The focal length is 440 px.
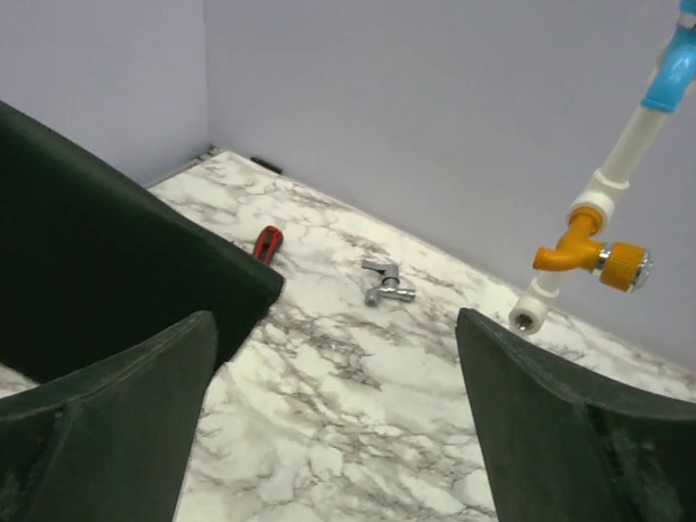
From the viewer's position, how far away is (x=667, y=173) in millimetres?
587

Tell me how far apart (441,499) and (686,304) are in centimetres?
49.3

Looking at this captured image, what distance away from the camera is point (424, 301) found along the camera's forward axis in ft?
2.35

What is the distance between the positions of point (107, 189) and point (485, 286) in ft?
2.30

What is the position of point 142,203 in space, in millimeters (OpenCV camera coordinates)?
(-76, -21, 163)

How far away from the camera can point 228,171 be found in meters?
0.90

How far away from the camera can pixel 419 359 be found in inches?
24.74

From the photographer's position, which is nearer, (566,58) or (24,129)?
(24,129)

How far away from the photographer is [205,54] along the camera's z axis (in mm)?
865

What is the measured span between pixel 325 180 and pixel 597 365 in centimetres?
58.3

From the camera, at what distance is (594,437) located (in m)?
0.06

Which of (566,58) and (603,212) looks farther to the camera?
(566,58)

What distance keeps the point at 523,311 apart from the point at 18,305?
0.48 m

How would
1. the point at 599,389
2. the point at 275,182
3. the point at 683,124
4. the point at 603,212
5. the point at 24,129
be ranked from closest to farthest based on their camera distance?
the point at 599,389 < the point at 24,129 < the point at 603,212 < the point at 683,124 < the point at 275,182

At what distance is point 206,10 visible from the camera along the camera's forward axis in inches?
32.00

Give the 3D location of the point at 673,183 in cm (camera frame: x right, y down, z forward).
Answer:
(44.4, -10.6, 58.9)

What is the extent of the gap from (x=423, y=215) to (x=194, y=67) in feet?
1.73

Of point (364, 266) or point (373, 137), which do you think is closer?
point (364, 266)

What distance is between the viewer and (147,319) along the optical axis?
177 millimetres

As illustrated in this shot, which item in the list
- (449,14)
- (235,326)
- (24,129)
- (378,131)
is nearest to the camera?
(24,129)

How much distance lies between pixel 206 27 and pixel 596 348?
0.90 meters

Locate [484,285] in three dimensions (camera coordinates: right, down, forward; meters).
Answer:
(0.242, 0.043, 0.776)

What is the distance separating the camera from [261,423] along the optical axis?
0.52m
